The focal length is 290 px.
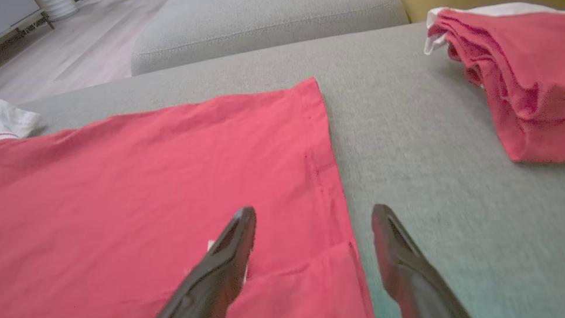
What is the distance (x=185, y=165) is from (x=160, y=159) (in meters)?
0.023

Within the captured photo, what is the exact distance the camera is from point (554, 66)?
14.7 cm

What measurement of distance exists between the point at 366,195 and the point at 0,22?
3037 mm

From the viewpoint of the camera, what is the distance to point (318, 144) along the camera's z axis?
0.184m

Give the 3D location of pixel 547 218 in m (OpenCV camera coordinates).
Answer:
(0.134, 0.029, 0.129)

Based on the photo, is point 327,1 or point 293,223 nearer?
point 293,223

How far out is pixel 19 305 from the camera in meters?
0.151

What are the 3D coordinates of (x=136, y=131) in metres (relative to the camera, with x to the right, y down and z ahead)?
(-0.116, -0.022, 0.246)

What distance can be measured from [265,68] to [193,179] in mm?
159

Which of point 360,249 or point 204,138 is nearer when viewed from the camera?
point 360,249

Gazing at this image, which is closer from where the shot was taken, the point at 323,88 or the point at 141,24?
the point at 323,88

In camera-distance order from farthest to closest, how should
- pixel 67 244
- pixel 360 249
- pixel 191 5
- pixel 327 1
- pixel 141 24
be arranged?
pixel 141 24, pixel 191 5, pixel 327 1, pixel 67 244, pixel 360 249

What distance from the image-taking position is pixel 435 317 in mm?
58

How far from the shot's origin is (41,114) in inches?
13.72

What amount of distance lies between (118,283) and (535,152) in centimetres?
23.5

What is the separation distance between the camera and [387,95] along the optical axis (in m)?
0.224

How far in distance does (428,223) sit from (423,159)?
4.5 cm

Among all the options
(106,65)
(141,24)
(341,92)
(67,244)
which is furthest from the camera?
(141,24)

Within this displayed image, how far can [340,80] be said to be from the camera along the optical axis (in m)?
0.255

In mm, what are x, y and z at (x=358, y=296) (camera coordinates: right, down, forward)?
(32, 57, 112)

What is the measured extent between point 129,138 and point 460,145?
0.793ft

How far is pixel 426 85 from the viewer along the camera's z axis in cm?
22.6

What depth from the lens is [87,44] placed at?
2046mm
